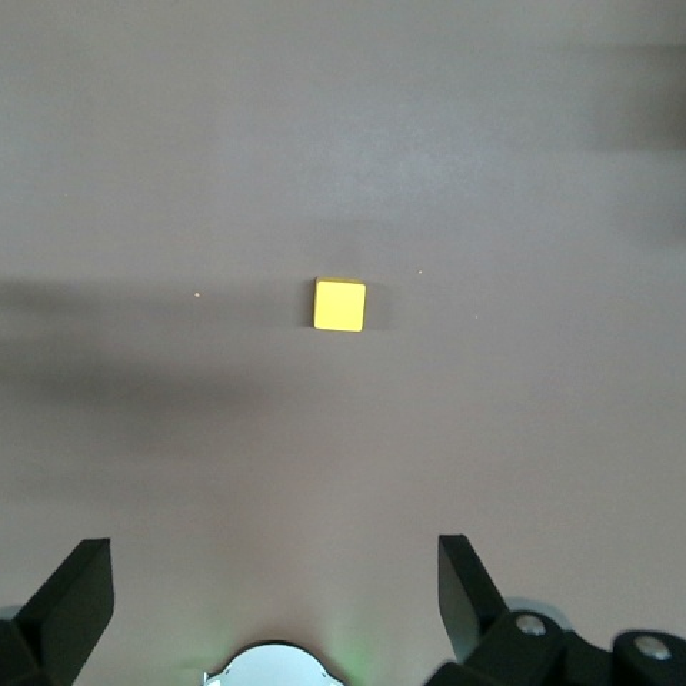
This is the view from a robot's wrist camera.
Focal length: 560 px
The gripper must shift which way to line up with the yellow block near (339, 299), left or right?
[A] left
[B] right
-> [B] right
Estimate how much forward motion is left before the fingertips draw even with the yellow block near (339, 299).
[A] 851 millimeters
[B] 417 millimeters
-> [B] 417 millimeters
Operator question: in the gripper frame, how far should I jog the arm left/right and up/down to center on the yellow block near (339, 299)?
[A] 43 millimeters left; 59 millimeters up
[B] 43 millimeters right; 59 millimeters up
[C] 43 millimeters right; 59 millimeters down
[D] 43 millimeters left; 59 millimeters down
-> [B] 43 millimeters right; 59 millimeters up
